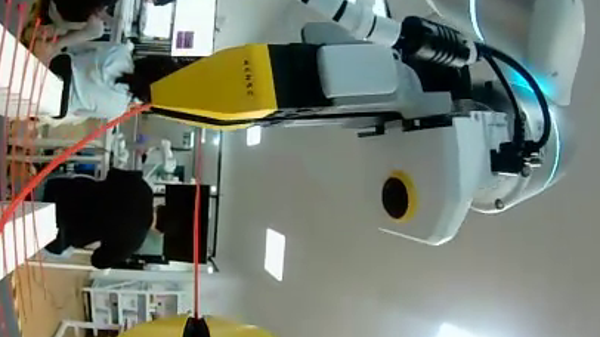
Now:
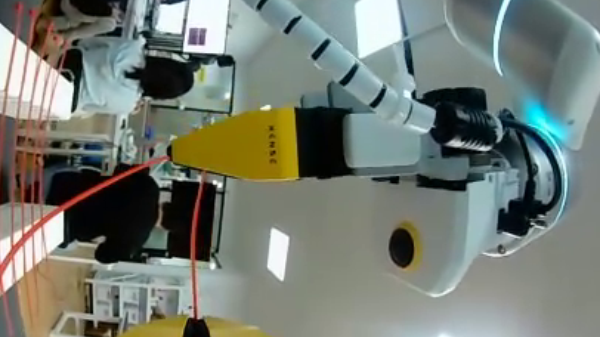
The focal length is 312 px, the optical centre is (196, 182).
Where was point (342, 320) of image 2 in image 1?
[342, 316]
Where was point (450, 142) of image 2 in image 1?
[419, 51]
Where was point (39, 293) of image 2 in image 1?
[37, 302]
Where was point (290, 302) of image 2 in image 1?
[289, 302]
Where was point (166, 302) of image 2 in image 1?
[165, 307]
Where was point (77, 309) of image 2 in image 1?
[76, 318]
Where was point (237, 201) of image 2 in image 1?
[232, 202]
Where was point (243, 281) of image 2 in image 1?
[241, 284]
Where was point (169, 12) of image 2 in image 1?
[156, 15]
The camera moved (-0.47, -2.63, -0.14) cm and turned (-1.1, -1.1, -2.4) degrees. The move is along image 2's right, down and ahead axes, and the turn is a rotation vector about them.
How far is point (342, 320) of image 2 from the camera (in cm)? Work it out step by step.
In image 1: (342, 316)
Lens distortion: too large to triangulate
Estimated depth ≈ 229.8 cm
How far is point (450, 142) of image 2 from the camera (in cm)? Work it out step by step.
In image 1: (419, 51)
Lens distortion: too large to triangulate
Estimated depth ≈ 7.0 cm
